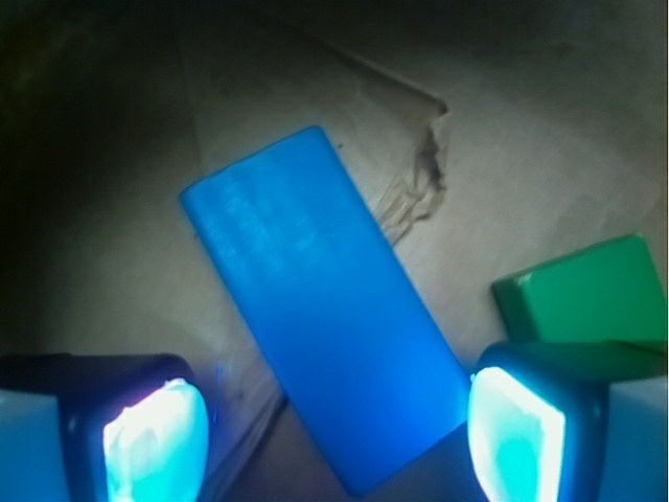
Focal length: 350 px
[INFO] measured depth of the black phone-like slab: Not in the image.
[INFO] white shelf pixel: Not visible.
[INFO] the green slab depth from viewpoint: 0.062 meters.
